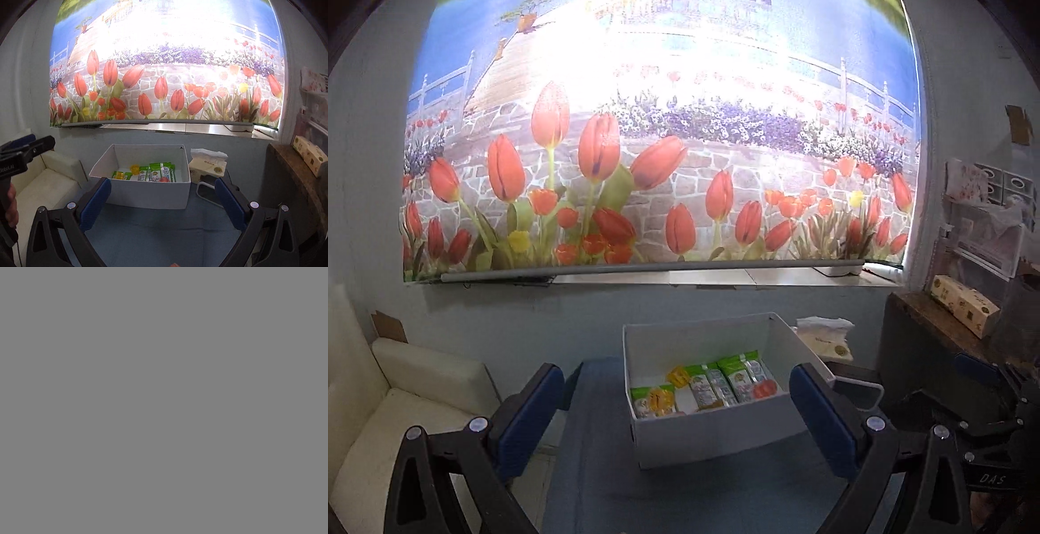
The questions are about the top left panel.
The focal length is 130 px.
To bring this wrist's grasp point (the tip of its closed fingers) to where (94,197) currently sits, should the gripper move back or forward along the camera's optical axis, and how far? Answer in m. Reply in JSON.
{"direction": "back", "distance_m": 0.053}

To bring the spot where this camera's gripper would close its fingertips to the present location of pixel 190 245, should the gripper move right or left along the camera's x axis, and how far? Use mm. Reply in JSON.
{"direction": "right", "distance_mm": 73}

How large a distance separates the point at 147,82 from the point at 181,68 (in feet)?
0.496

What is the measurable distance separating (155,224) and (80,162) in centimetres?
80.8

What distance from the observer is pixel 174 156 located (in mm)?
490

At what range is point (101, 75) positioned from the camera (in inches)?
19.15

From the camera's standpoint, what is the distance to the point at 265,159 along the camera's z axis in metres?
0.525

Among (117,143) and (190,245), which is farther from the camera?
(117,143)

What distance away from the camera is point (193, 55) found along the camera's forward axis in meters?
0.412

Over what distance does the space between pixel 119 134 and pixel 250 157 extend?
716mm

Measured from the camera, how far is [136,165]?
0.499 m

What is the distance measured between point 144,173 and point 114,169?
0.129 meters

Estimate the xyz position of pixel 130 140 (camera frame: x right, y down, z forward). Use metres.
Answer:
(-0.167, -0.009, 0.645)

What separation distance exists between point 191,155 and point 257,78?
0.484m

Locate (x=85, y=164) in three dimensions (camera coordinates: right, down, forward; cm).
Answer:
(-57.6, 17.7, 82.2)

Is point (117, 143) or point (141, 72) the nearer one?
point (141, 72)

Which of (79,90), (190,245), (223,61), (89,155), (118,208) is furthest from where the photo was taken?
(89,155)

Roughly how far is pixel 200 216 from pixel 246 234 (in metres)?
0.331

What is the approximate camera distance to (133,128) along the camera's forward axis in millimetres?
626

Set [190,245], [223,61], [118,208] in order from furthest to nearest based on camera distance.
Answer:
[223,61] → [118,208] → [190,245]

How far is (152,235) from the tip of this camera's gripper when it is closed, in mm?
252

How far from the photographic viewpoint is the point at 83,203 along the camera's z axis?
6.7 cm

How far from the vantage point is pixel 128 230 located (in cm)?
27.4

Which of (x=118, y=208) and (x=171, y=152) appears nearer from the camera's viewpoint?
(x=118, y=208)

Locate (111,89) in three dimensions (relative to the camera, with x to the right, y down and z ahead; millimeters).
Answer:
(-230, -241, 517)

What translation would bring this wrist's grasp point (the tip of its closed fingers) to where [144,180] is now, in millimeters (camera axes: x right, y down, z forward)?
(-66, 102, 313)

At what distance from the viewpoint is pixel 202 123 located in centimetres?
54.6
